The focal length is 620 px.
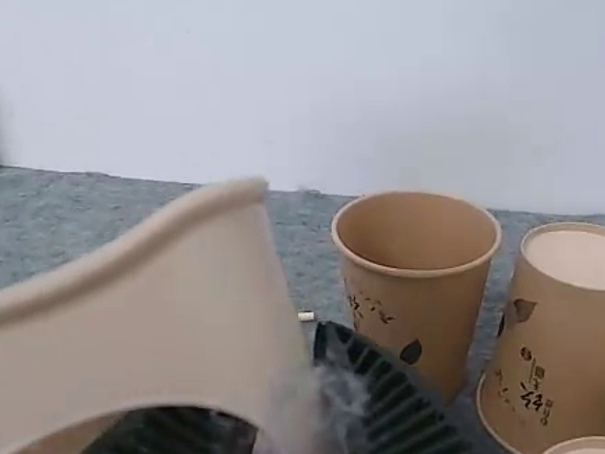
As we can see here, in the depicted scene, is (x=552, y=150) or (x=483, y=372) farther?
(x=552, y=150)

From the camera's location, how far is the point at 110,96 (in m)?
0.514

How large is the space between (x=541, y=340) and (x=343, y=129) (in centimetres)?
26.8

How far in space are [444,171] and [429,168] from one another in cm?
1.2

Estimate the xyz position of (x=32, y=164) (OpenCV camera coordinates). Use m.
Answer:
(-0.237, -0.055, 0.569)

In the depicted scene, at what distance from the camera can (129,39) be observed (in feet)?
1.587

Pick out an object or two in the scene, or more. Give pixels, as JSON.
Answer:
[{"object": "basket wall", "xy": [97, 308]}]

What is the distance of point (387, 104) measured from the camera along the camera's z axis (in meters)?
0.455

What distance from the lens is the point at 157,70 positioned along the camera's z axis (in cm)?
49.1

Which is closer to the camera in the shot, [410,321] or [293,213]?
[410,321]

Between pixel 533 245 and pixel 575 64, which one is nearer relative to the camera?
pixel 533 245

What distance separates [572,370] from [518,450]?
1.81 inches

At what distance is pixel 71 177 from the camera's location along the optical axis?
54.0cm

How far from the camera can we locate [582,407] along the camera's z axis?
242 millimetres

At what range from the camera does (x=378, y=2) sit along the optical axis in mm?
417

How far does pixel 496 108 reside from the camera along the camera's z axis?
1.426 feet

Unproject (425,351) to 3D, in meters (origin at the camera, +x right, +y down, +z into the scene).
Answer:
(0.053, 0.054, 0.268)
